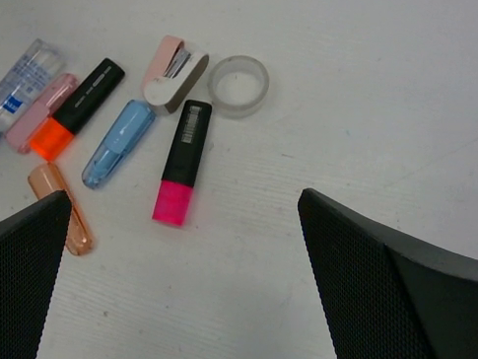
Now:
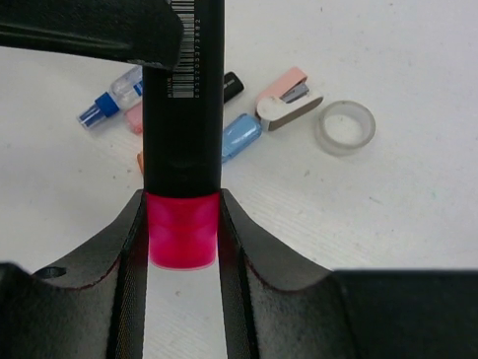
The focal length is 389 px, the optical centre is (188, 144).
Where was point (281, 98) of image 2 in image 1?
[165, 75]
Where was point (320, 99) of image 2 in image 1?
[204, 61]
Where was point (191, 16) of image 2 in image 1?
moved
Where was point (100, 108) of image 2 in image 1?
out of view
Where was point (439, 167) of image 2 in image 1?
[347, 101]
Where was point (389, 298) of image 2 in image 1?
on the gripper
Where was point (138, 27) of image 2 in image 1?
moved
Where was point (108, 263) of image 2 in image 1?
on the gripper
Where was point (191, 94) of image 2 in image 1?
moved
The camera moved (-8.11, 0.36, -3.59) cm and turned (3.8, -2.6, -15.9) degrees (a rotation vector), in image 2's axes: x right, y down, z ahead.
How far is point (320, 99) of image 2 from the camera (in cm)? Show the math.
Match in image 1: (204, 61)
Lens distortion: small
With the camera's turn undone = (204, 61) rotated by (-3.8, 2.6, 15.9) degrees = (240, 97)
Shift in x = 240 - 320 = -80 px
Pixels from centre = 240 - 188 = 52 px
Depth = (focal length × move right - pixels from centre × move ahead) / shift = (389 × (-8.11) - 52 × (-3.59)) / (-80) = (-3154.79 - (-186.68)) / (-80) = -2968.11 / (-80) = 37.1 cm
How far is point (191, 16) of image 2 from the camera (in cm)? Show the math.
Match in image 1: it moved, so can't triangulate
Depth by eye ≈ 10.9 cm
